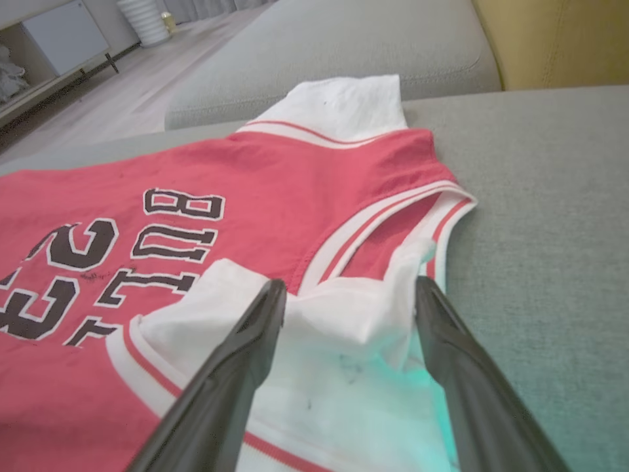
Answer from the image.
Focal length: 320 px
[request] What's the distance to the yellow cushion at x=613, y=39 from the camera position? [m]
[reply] 0.31 metres or so.
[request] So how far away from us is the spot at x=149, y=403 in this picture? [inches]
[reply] That's 5 inches.
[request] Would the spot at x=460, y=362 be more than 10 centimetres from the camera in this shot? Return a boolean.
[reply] false
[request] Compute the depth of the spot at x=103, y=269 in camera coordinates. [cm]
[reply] It's about 21 centimetres away.
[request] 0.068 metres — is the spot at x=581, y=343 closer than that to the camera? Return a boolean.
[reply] false
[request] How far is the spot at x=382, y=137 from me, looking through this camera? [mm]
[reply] Its depth is about 220 millimetres.
